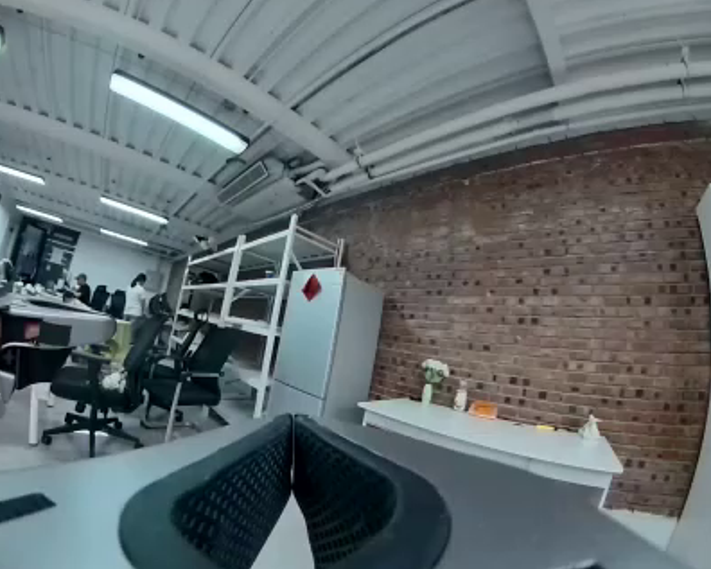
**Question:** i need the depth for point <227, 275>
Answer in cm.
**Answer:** Its depth is about 389.4 cm.

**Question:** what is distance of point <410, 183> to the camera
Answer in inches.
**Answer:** Depth: 90.7 in.

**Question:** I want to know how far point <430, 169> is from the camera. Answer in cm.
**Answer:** Roughly 220.9 cm from the viewpoint.

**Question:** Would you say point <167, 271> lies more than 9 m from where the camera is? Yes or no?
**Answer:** no

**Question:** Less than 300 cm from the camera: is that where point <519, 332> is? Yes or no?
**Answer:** yes

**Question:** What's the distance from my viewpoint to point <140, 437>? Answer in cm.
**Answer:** Somewhere near 143.7 cm.

